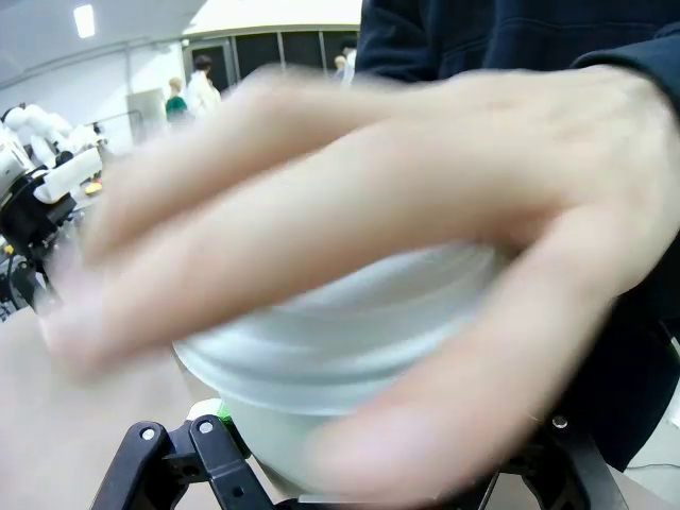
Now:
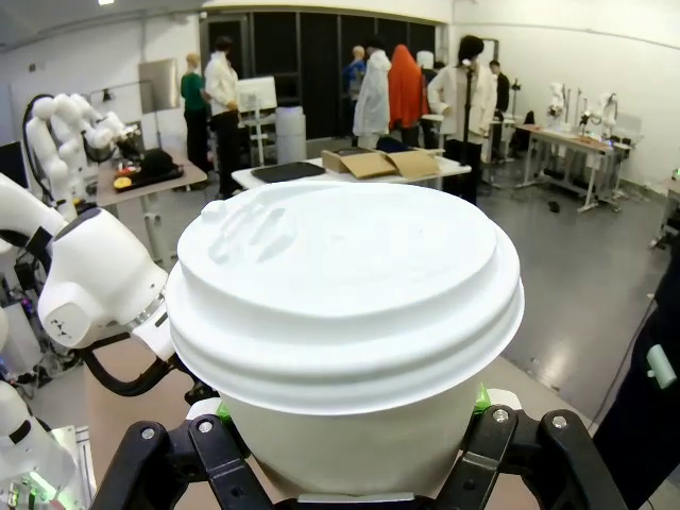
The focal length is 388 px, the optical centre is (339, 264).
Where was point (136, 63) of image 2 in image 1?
[123, 94]
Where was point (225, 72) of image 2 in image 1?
[207, 91]
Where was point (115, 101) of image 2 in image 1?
[105, 133]
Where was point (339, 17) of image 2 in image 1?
[321, 33]
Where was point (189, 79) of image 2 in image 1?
[173, 102]
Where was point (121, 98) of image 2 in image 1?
[111, 130]
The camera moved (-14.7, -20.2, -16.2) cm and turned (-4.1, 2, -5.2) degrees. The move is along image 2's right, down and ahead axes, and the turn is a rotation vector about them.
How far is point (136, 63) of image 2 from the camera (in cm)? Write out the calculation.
Same point in image 1: (123, 94)
Lens distortion: too large to triangulate
Depth by eye: about 485.1 cm
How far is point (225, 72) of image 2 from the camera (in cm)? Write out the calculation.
Same point in image 1: (207, 91)
Lens distortion: too large to triangulate
Depth by eye: about 374.8 cm
